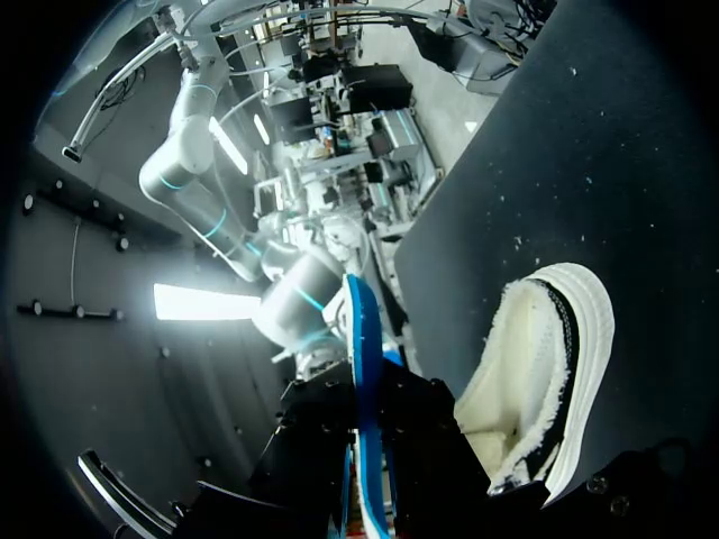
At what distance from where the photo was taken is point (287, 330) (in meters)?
0.348

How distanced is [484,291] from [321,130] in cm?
245.0

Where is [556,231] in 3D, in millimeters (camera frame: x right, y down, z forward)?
(126, -29, 118)

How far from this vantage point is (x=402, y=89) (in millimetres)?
1537

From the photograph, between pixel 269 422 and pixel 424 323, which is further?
pixel 269 422

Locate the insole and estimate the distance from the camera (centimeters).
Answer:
(362, 370), 9.1 centimeters

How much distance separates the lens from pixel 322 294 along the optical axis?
0.368 meters

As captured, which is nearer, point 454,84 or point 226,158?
point 454,84

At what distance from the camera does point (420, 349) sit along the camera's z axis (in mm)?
633

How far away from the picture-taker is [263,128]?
4.684 metres

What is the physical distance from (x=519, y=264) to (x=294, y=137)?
2360mm

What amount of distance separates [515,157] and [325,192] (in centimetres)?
376.1

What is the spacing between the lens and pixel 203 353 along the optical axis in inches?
100.66

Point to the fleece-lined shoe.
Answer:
(549, 370)

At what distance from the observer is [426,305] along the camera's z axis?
1.588ft

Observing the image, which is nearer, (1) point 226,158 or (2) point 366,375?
(2) point 366,375

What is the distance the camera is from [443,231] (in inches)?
12.30

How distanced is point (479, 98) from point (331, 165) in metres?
1.416

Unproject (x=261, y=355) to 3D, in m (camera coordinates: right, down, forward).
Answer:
(-1.971, 1.494, 3.992)
